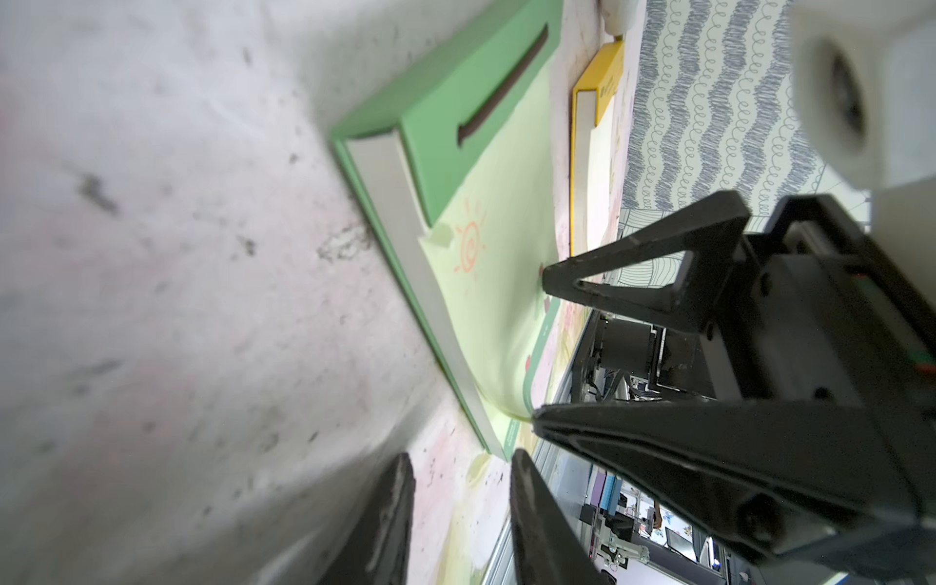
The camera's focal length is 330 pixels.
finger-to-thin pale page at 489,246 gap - 61 mm
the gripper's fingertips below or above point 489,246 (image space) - below
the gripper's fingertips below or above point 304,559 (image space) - above
